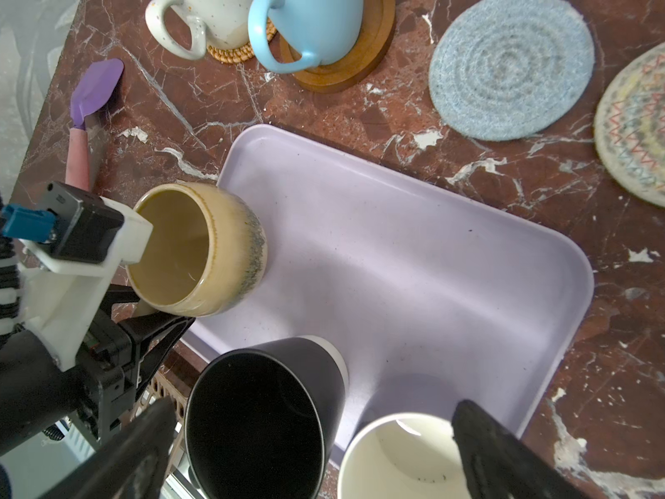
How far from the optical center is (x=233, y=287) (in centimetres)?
20.7

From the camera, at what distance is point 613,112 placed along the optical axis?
20.5 cm

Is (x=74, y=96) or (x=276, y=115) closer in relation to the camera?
(x=276, y=115)

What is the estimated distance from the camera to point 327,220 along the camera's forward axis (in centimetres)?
25.7

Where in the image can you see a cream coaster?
(664, 125)

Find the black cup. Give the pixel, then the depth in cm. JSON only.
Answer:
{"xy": [262, 411], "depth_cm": 22.2}

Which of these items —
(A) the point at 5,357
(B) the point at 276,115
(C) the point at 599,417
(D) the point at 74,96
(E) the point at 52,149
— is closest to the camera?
(A) the point at 5,357

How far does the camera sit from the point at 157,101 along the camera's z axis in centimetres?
33.1

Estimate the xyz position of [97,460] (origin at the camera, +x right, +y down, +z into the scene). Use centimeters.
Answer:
(-5.6, 4.7, 6.2)

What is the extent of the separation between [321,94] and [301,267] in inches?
6.20

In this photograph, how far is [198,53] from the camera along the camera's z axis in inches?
10.03

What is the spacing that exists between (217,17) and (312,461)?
344 millimetres

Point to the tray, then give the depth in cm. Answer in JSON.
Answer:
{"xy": [396, 241], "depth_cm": 24.0}

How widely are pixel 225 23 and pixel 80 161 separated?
0.25m

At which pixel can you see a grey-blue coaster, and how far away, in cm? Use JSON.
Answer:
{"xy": [511, 69], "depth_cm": 22.4}

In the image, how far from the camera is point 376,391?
0.23 metres

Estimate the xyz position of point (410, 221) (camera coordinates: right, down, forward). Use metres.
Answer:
(0.063, -0.022, 0.238)

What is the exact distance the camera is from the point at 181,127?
1.041ft

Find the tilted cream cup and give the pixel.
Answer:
(198, 250)

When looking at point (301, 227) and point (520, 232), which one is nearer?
point (520, 232)

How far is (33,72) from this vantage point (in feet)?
1.37

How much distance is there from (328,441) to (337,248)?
0.464 ft
